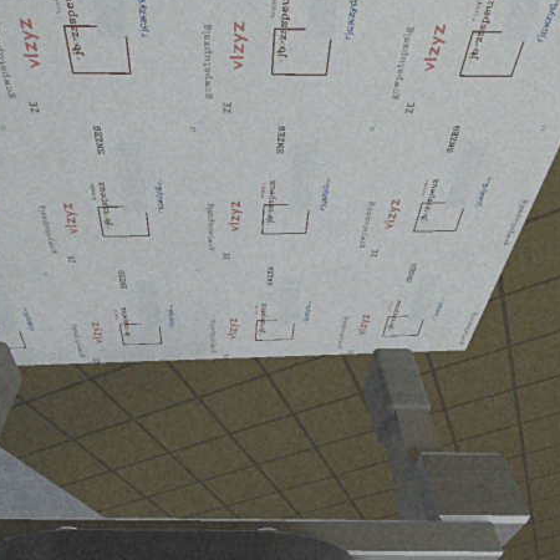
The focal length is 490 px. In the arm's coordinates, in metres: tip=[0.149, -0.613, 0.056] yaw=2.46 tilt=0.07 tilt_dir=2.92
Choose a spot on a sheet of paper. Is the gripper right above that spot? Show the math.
Sheet of paper: pixel (214, 144)
Spot straight below the gripper: (196, 181)
Error right in the picture ~ 0.008 m
Error up in the picture ~ 0.018 m
Picture right, in the arm's axes = (cos(yaw), sin(yaw)) = (cos(2.46), sin(2.46)) = (-0.777, 0.630)
Picture up, in the arm's axes = (-sin(yaw), cos(yaw)) = (-0.630, -0.777)
Move = error right * picture right + error up * picture up = 0.008 * (-0.777, 0.630) + 0.018 * (-0.630, -0.777) = (-0.018, -0.009) m
Target = tip + move = (0.149, -0.613) + (-0.018, -0.009) = (0.131, -0.622) m
Length of the move = sqrt((-0.018)**2 + (-0.009)**2) = 0.02012 m
Lined up (within 0.02 m)? 0.02012 >= 0.02, so no
